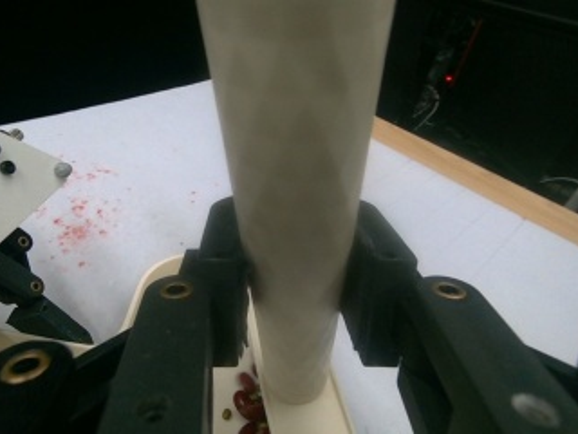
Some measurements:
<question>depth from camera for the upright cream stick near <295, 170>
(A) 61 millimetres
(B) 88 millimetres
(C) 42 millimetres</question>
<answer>A</answer>
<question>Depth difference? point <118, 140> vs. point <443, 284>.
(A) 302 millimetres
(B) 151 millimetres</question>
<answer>A</answer>
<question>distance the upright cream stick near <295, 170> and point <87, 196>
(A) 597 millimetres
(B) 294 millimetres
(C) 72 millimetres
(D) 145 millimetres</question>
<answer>B</answer>
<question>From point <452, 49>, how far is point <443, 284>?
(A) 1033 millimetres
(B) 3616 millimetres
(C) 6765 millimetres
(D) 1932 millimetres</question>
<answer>D</answer>
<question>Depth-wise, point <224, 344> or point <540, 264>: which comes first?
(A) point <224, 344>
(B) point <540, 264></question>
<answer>A</answer>
